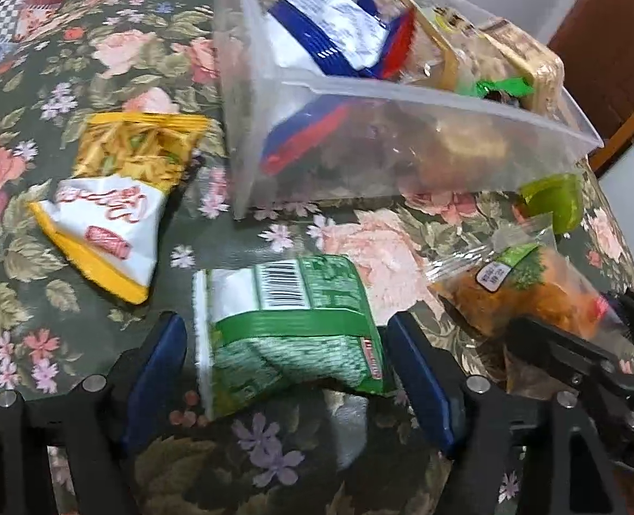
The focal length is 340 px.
Prompt: distance camera pixel (117,316)
Report lengths in meters. Number only.
Response: 0.115

Prompt: Measure how far pixel (203,247) and pixel (331,509) are from each other. Report lengths in meters. Number only.
Response: 0.115

Prompt: Identify the one closer to the camera: pixel (201,409) or pixel (428,235).
Response: pixel (201,409)

Prompt: Which has the larger distance to the camera, pixel (137,230) or pixel (476,215)?
Response: pixel (476,215)

Prompt: Where along the depth axis is pixel (203,247), counting from the camera (meters)? Number only.
Response: 0.133

Prompt: Checking: how far is pixel (331,509) from my camera right now (meters)? Number only.
Response: 0.095

